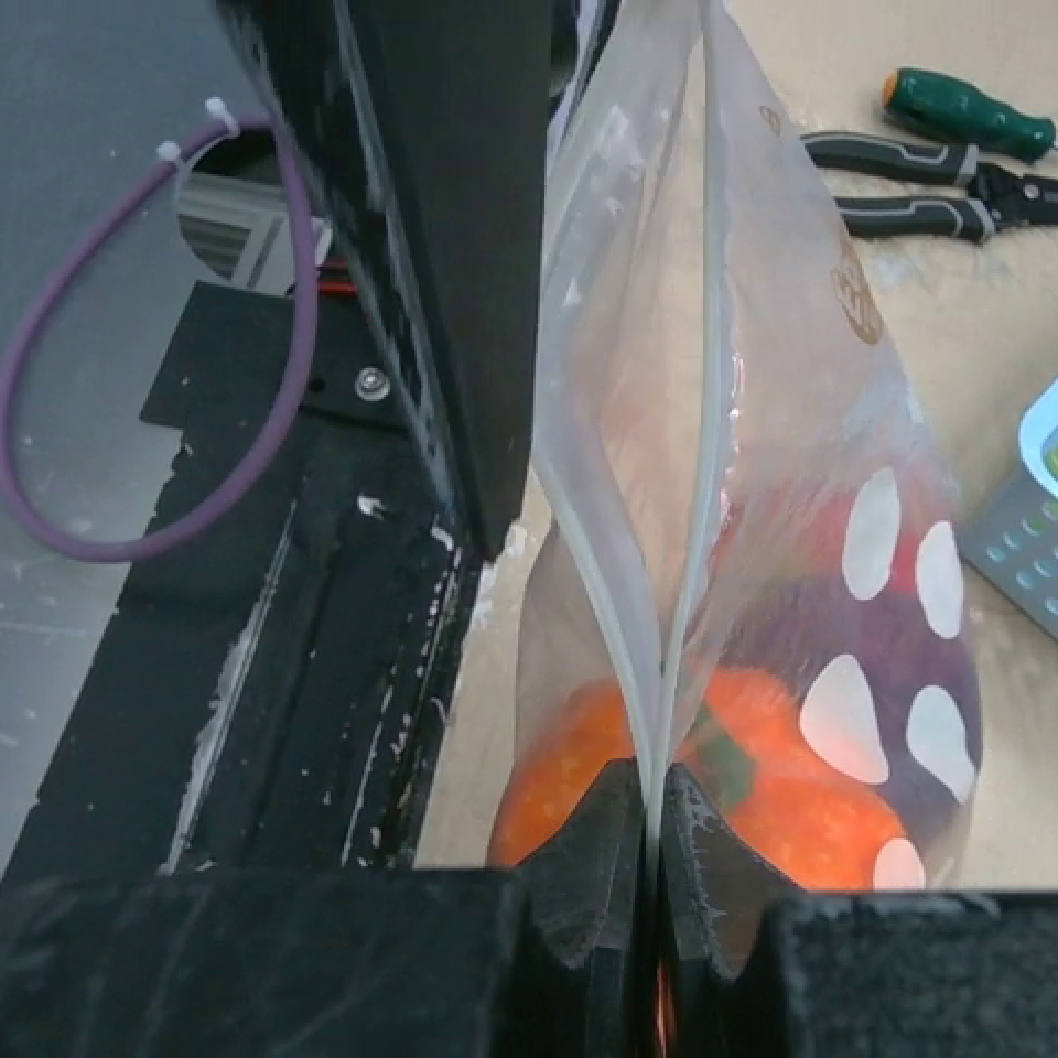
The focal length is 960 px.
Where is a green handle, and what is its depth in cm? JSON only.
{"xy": [937, 104], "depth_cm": 46.1}
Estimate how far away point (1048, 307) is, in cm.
45.2
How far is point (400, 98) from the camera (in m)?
0.079
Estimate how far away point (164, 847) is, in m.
0.308
